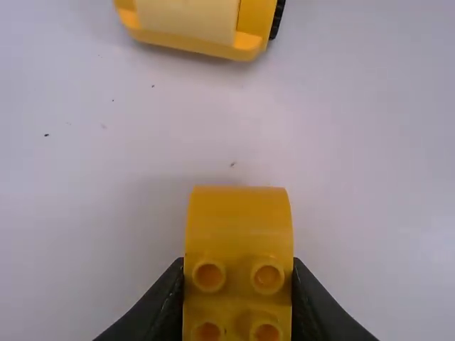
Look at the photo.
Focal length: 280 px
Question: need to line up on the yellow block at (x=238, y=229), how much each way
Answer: right by 0.1 cm, up by 2.2 cm

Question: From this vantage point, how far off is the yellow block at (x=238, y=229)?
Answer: 8.2 cm

